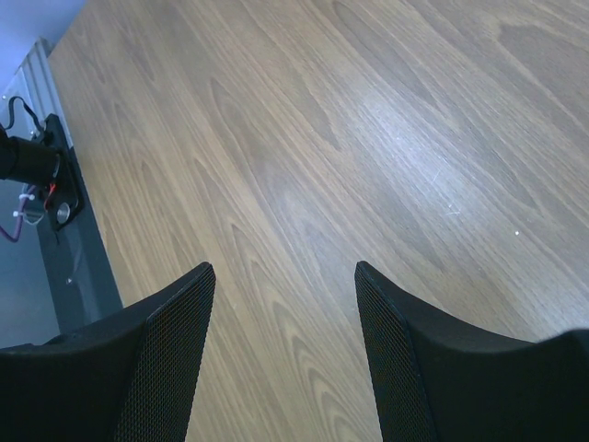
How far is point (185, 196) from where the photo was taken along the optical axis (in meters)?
0.404

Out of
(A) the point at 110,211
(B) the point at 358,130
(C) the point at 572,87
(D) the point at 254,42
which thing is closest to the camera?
(C) the point at 572,87

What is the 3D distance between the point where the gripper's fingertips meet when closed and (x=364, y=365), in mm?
169

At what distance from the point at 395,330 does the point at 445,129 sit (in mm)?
229

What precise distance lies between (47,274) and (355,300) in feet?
1.534

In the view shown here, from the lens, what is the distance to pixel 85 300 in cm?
46.5

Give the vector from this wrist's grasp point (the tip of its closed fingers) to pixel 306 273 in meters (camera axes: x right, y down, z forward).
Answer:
(0.014, 0.024, 0.168)

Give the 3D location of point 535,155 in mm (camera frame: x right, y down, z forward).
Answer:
(163, -47, 246)

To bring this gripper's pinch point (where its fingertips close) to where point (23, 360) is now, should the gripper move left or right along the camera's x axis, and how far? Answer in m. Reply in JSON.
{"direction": "left", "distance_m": 0.031}

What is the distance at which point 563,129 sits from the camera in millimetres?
241

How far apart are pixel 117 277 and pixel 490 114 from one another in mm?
426

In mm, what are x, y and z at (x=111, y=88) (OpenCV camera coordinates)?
(-262, -191, 511)

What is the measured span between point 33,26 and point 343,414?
79.7 centimetres

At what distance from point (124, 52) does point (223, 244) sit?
344 millimetres

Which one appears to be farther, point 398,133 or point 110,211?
point 110,211

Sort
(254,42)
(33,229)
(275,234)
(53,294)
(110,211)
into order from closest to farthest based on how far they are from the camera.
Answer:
(275,234) → (254,42) → (110,211) → (53,294) → (33,229)

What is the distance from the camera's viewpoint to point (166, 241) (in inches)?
16.08

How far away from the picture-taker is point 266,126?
364mm

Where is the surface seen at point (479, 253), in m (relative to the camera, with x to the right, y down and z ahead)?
(0.128, 0.021, 0.254)

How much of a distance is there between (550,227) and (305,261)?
0.598 feet

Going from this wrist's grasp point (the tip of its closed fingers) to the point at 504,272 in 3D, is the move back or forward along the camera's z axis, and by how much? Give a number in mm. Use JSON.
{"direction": "forward", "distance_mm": 95}

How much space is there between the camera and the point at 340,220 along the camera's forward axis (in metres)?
0.309

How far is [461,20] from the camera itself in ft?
0.933

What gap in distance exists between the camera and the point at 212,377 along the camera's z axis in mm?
348

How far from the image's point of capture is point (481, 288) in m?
0.250

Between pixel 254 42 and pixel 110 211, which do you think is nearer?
pixel 254 42

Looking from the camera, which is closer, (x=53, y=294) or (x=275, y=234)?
(x=275, y=234)
